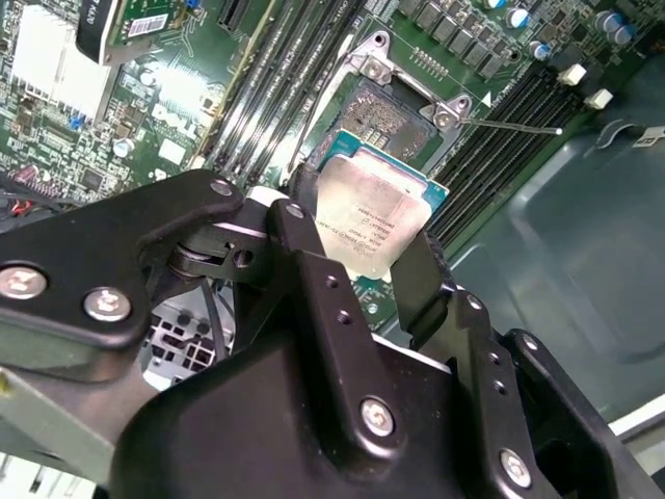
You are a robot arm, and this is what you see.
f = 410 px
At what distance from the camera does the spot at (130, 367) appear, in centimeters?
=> Close to 6.7 cm.
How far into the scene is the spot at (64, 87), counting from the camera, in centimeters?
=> Its depth is about 21.7 cm.
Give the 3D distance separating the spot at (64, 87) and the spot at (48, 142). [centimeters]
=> Roughly 4.3 cm.
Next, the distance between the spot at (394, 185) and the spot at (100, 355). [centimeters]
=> They're about 10.9 cm apart.
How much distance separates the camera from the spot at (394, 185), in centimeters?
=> Depth: 14.6 cm.
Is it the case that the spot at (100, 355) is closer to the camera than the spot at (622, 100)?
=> yes
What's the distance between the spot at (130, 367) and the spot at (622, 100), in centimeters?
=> The distance is about 25.3 cm.
